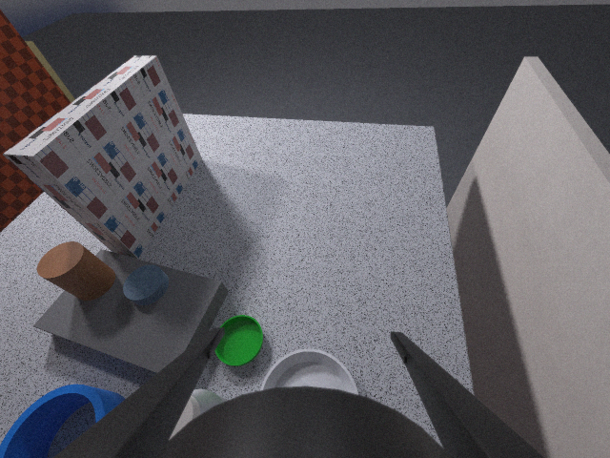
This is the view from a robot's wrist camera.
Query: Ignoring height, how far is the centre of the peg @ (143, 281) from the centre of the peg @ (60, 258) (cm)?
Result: 7.6
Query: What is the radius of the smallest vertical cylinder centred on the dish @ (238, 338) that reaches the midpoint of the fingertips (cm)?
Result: 10.0
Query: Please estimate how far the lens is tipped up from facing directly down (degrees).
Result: 38
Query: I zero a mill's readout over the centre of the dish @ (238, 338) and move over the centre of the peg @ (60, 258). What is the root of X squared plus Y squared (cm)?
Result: 20.7
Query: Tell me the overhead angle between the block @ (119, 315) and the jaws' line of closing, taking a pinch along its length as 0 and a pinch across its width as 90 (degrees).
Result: 16
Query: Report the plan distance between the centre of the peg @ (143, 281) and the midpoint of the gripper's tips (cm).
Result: 23.5
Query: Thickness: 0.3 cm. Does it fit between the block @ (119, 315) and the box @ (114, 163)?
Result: Yes.
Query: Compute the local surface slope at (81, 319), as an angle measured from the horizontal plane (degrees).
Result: 0
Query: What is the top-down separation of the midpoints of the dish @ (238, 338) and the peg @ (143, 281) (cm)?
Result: 13.4
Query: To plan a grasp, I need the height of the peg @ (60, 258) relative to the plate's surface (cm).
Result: 6.1
